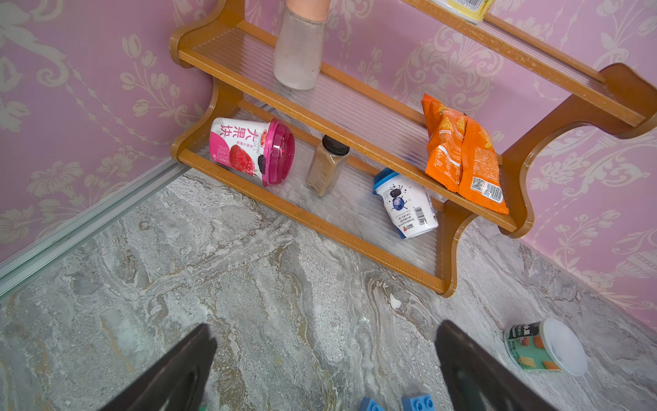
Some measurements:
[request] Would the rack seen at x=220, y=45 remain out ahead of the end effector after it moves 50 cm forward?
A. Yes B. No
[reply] B. No
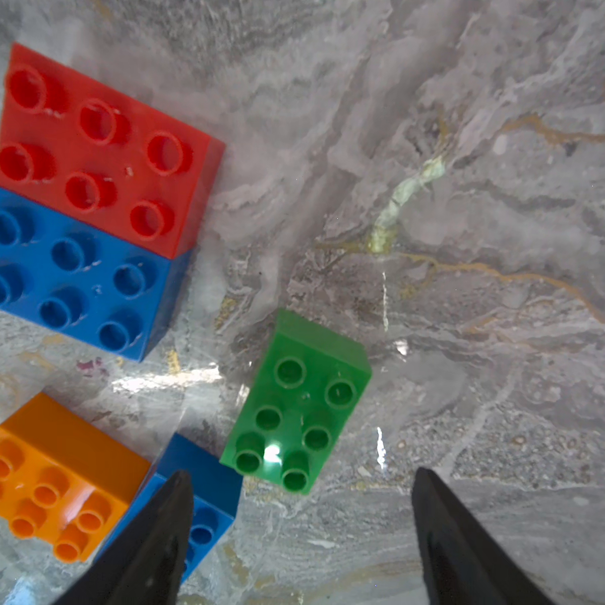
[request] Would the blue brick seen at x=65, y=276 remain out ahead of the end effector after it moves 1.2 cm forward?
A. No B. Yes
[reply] B. Yes
